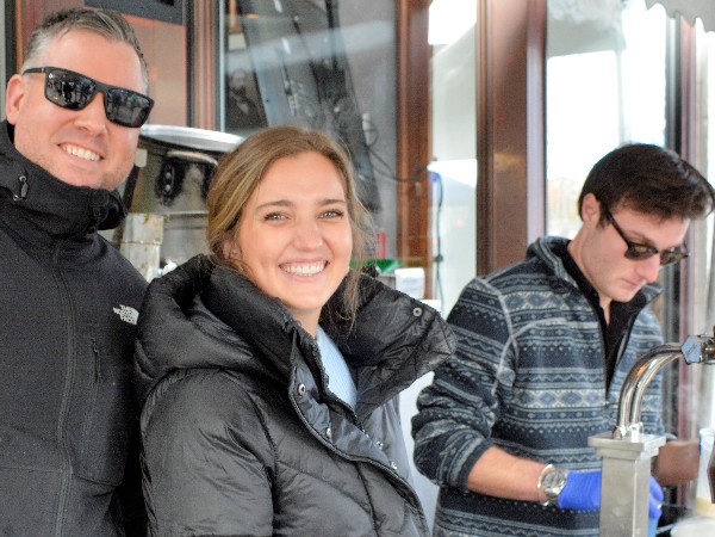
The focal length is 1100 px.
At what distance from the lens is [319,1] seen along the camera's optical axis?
4.46 metres

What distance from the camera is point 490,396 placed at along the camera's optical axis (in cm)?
229

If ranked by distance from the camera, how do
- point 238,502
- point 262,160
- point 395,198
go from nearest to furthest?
point 238,502 → point 262,160 → point 395,198

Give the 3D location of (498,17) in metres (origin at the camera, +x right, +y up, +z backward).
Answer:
(0.61, 1.09, -4.85)

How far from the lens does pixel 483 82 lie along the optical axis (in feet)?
16.0

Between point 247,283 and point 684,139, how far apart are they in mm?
4507

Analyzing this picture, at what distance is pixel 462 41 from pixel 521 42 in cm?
25

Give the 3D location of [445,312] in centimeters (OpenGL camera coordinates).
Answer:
(39, -20, -497)

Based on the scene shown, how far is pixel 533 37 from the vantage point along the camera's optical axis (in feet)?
15.9

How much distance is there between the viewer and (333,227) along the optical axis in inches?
64.1

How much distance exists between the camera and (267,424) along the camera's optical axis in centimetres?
138

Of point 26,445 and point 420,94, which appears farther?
point 420,94

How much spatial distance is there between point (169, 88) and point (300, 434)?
217 centimetres

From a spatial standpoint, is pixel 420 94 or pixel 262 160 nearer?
pixel 262 160

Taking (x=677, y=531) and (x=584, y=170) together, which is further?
(x=584, y=170)

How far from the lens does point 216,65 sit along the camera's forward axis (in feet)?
11.8

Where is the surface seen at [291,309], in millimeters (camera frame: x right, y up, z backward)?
(-98, -61, -1618)

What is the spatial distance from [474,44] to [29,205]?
3.48 meters

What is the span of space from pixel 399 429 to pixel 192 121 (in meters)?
1.82

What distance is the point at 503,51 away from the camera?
15.9 ft

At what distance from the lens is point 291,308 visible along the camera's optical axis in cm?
161

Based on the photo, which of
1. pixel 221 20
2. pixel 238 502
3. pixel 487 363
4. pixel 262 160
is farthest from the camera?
pixel 221 20

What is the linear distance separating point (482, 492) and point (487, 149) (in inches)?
115
